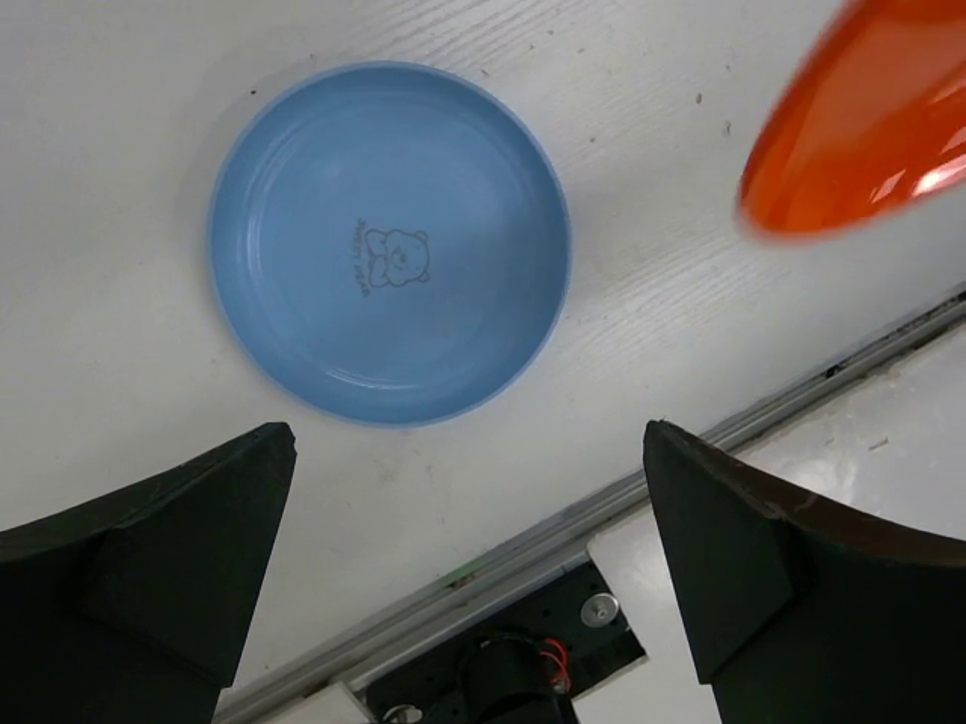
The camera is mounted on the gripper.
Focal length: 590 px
- Measure the width of the plate from the image. In cm, please.
= 19.7
- Tell me the distance from the viewpoint to the plate. In cm, please.
= 33.9
